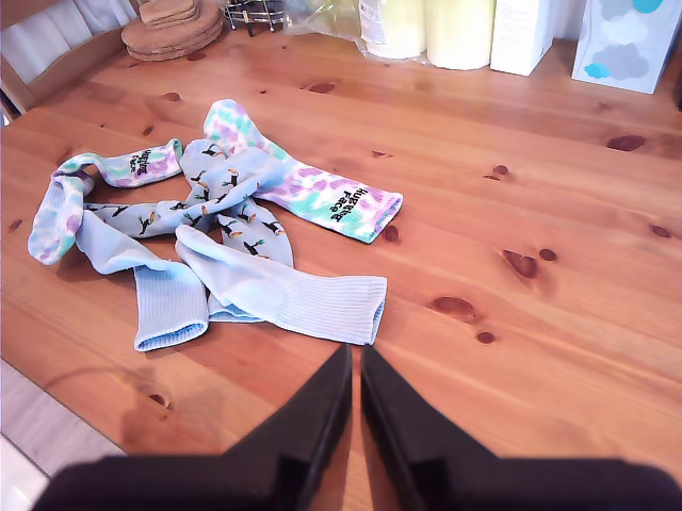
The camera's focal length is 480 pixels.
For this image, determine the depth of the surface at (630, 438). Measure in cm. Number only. 33.3
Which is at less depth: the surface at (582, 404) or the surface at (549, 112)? surface at (582, 404)
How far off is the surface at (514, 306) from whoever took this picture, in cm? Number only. 41.6
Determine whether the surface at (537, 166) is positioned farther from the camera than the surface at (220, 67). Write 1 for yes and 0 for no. 0
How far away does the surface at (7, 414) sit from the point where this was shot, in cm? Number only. 42.3
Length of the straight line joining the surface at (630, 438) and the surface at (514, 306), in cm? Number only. 12.8
